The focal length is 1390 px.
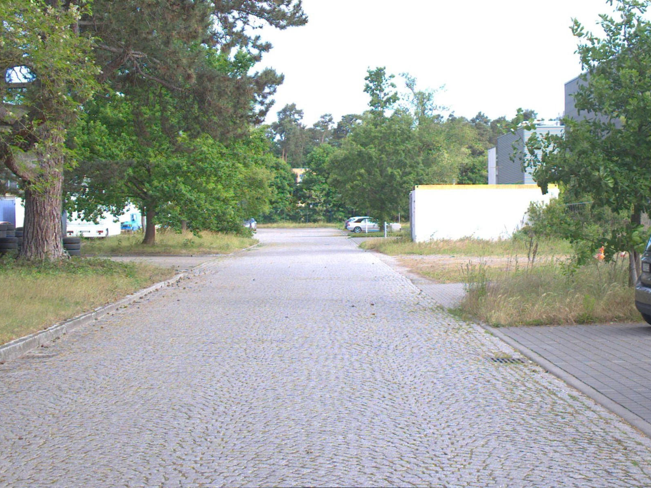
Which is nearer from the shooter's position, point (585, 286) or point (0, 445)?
point (0, 445)

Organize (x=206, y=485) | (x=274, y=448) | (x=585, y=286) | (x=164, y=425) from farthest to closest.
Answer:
1. (x=585, y=286)
2. (x=164, y=425)
3. (x=274, y=448)
4. (x=206, y=485)

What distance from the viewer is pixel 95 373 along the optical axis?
46.7 feet

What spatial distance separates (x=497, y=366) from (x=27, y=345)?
18.9ft

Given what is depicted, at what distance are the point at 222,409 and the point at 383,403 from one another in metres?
1.41

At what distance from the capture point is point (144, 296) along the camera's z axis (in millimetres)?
27225

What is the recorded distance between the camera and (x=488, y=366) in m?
15.0

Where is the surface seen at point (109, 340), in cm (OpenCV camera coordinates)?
(-285, 127, 1840)

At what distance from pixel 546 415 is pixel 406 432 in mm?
1616

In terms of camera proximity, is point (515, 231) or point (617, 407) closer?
point (617, 407)

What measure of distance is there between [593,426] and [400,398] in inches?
74.4

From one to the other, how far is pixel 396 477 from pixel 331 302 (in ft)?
56.9

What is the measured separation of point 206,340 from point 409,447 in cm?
871

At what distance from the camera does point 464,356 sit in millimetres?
16364

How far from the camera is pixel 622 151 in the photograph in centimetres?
2165

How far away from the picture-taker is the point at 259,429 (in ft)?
33.7

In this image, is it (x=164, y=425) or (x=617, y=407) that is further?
(x=617, y=407)

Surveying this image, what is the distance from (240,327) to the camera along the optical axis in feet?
65.4

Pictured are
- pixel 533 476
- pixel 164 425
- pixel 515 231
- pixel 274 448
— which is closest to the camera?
pixel 533 476

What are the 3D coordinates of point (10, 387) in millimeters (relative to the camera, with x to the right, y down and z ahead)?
(-3018, 1365, 13374)

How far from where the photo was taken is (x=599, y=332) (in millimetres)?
19370

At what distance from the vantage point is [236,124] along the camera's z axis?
39828 millimetres

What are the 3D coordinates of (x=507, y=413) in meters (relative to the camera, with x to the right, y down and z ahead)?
(1.48, 1.37, 11.33)
